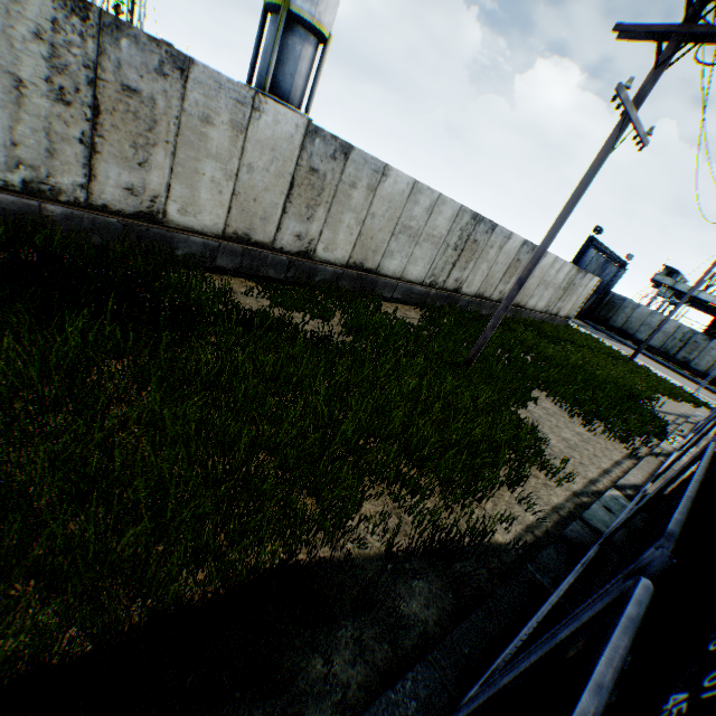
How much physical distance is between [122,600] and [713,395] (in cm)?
3828

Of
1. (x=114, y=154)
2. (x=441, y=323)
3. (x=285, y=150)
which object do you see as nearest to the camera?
(x=114, y=154)

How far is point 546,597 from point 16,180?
9.65 meters

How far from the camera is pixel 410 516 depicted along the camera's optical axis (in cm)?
441

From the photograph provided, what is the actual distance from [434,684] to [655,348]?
40.9 meters

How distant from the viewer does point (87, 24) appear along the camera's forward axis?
17.3 feet

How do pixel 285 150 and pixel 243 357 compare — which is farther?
pixel 285 150

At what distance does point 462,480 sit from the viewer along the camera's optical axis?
520cm

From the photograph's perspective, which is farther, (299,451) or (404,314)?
(404,314)

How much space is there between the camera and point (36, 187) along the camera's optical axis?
598cm

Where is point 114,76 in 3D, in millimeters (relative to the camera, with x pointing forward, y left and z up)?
(5742, 3903, 4513)

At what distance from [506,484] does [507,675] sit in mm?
4152

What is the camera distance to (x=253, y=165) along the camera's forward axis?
7.63 m

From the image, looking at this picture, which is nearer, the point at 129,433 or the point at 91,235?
the point at 129,433

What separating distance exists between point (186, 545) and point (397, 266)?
10.4m

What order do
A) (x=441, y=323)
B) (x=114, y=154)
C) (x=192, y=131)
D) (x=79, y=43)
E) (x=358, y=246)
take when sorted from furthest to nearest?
(x=441, y=323) → (x=358, y=246) → (x=192, y=131) → (x=114, y=154) → (x=79, y=43)

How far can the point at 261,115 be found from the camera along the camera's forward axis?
7184 millimetres

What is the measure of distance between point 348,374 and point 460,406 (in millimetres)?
2486

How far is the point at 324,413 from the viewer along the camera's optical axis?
4965mm

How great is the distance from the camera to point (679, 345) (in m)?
32.0

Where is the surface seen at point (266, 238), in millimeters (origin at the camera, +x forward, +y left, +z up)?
(8750, 2229, 2912)

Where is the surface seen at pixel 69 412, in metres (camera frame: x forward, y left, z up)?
(3.73, 3.01, -0.57)

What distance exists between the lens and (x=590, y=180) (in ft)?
23.4
